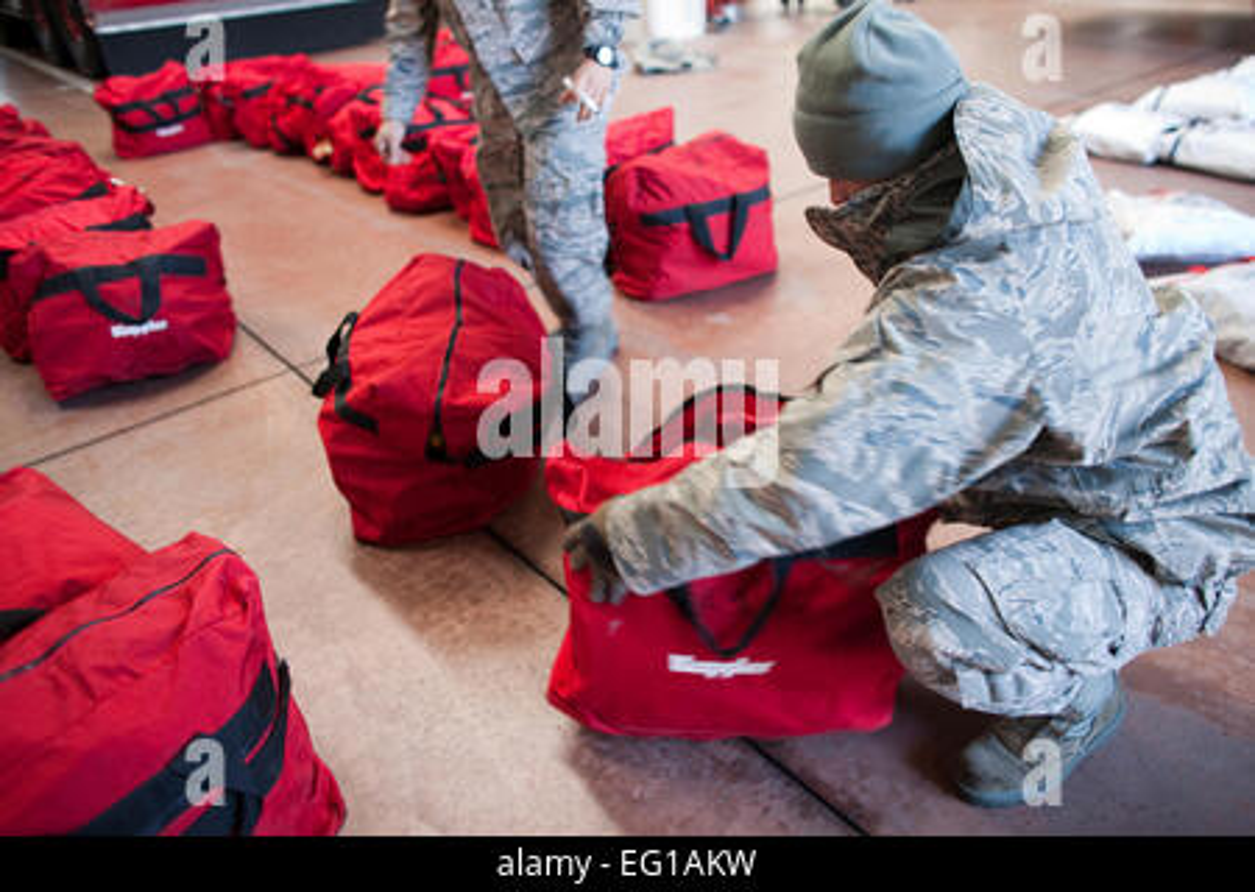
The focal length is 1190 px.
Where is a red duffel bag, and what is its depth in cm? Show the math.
Pixel: (726, 620)
Edges: (550, 494), (896, 687)
Size in pixels = sqrt((896 - 550)**2 + (687 - 494)**2) = 396 px
Real size ~ 58.5 cm
Distance = focal length * real size / size in pixels = 1190 * 58.5 / 396 = 175.8 cm
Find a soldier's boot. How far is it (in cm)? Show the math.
Pixel: (1013, 740)
Edges: (960, 790), (1122, 698)
Size in pixels = sqrt((1122 - 960)**2 + (790 - 698)**2) = 186 px
Real size ~ 27.7 cm
Distance = focal length * real size / size in pixels = 1190 * 27.7 / 186 = 177.2 cm
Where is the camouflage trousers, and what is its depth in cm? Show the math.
Pixel: (1030, 617)
Edges: (888, 628), (1203, 606)
Size in pixels = sqrt((1203 - 888)**2 + (628 - 606)**2) = 316 px
Real size ~ 43.2 cm
Distance = focal length * real size / size in pixels = 1190 * 43.2 / 316 = 162.7 cm
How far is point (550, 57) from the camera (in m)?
2.47
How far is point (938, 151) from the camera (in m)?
1.50
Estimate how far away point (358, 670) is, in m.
2.08
